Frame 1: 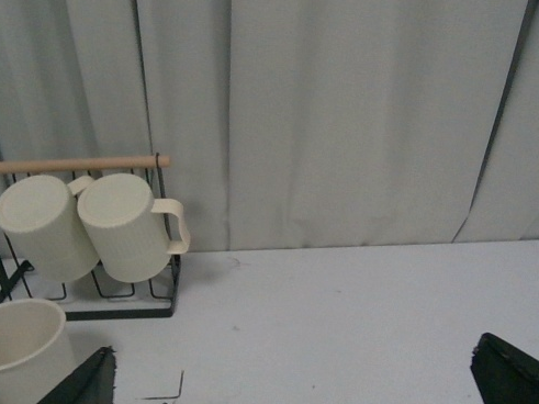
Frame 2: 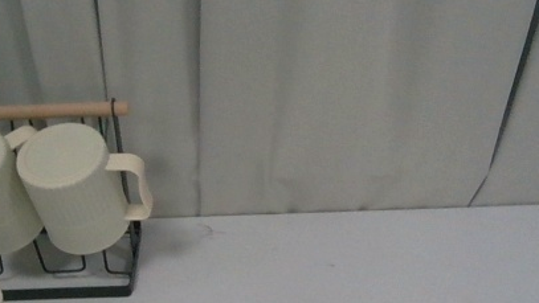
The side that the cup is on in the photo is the left.
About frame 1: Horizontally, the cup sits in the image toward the left.
